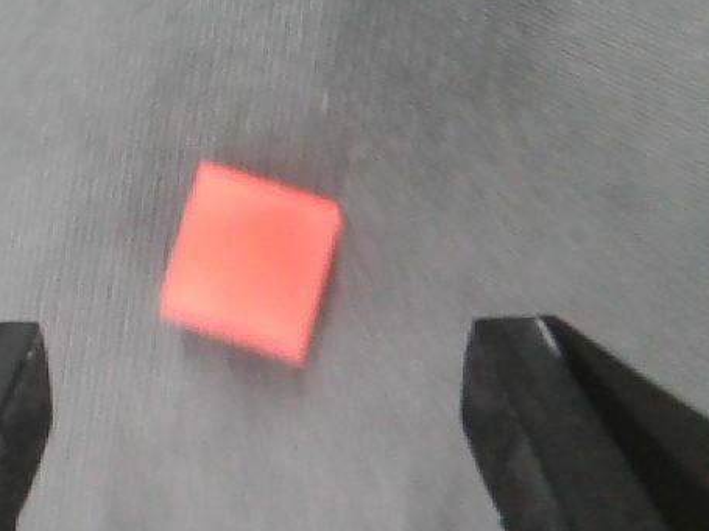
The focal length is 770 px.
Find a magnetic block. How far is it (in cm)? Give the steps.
Pixel: (253, 251)
Opposite edges: (177, 239), (323, 285)
Apparent size = sqrt((323 - 177)**2 + (285 - 239)**2) = 153 px
Real size ~ 3.5 cm
Depth = focal length * real size / apparent size = 770 * 3.5 / 153 = 17.6 cm
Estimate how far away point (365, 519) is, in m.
0.206
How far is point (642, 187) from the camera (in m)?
0.204
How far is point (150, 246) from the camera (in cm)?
21.3
